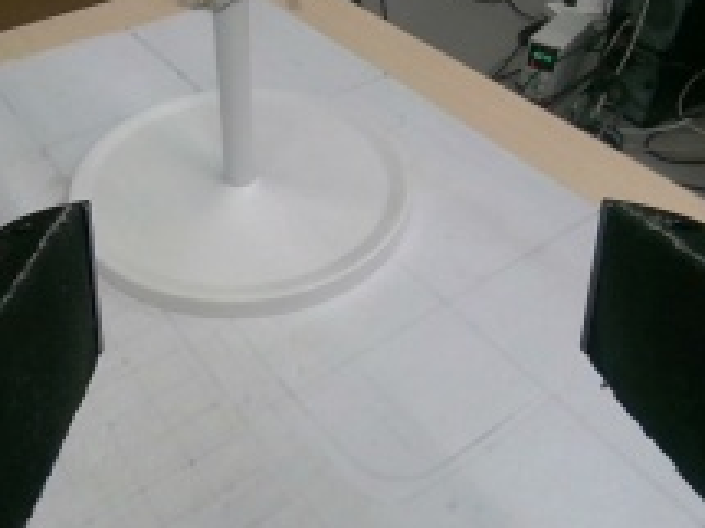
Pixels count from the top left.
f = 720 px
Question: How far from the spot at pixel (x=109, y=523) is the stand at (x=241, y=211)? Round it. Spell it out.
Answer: nineteen centimetres

